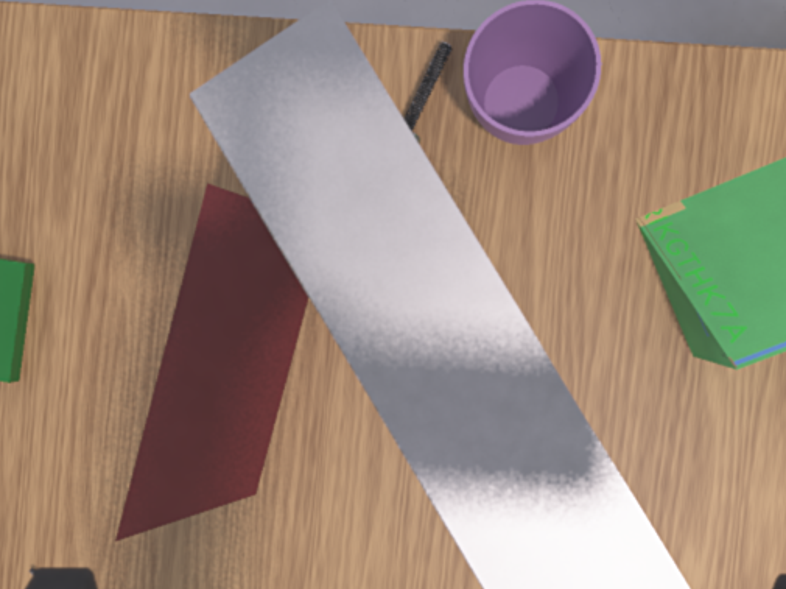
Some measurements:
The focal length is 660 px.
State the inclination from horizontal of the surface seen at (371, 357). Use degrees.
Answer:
0°.
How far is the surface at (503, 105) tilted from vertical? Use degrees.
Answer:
90°.
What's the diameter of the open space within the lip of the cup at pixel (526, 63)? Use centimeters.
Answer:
6 cm.
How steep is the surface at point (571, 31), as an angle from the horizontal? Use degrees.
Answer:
86°.
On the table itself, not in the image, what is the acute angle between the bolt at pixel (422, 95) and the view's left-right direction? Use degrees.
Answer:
64°.
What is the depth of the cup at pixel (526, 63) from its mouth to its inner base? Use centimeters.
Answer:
6 cm.
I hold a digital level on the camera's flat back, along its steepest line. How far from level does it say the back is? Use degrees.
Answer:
6°.
